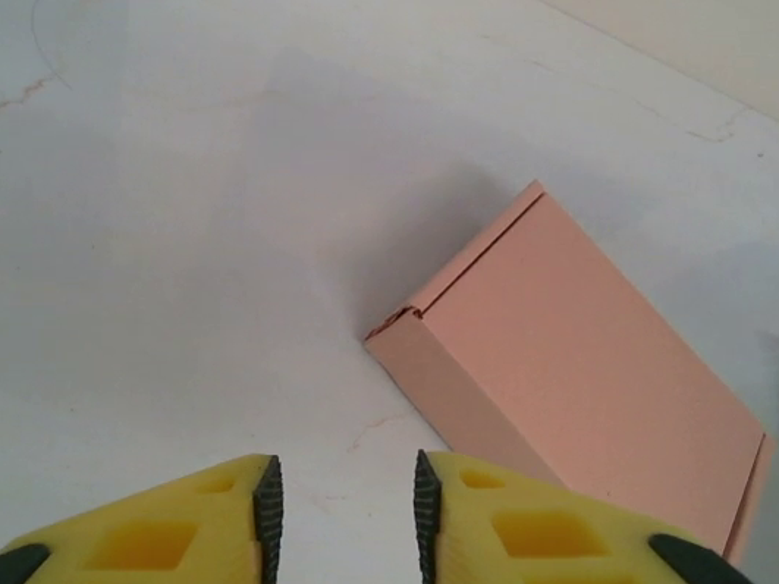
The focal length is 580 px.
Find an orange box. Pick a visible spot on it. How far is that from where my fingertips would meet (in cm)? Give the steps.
Where the fingertips would meet: pixel (347, 480), depth ≈ 9.4 cm
Orange box: pixel (528, 351), depth ≈ 21.7 cm
Ahead = object depth - fingertip depth = 21.7 - 9.4 = 12.3 cm
Right of the fingertips ≈ 7.0 cm
Down from the fingertips ≈ -0.3 cm
Distance = sqrt(ahead^2 + right^2 + down^2) = sqrt(12.3^2 + 7.0^2 + (-0.3)^2) = 14.2 cm
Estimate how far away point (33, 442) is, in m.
0.18
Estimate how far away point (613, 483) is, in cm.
20.5
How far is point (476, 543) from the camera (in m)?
0.06
